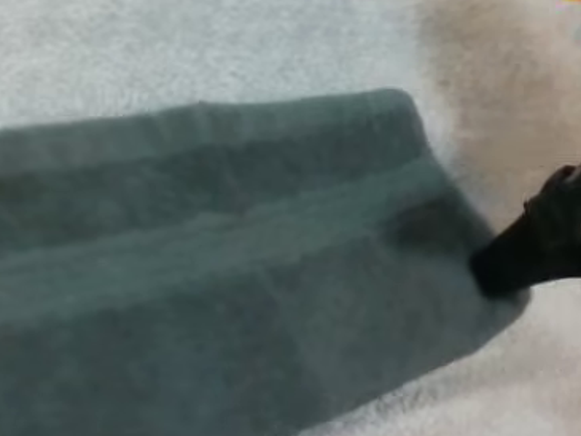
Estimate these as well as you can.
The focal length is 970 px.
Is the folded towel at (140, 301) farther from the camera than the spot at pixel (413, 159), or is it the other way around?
Depth comparison of the folded towel at (140, 301) and the spot at pixel (413, 159): the farther is the spot at pixel (413, 159).
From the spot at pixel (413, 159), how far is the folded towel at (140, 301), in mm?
The Euclidean distance from the spot at pixel (413, 159) to the folded towel at (140, 301) measures 180 mm.
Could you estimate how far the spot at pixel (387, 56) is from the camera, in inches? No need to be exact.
The depth of the spot at pixel (387, 56) is 19 in.
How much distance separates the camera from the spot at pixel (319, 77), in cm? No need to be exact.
The estimated depth of the spot at pixel (319, 77) from the camera is 45 cm.
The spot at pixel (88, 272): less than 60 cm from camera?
yes
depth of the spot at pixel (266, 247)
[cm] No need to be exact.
From the lens, the spot at pixel (266, 247) is about 40 cm away.
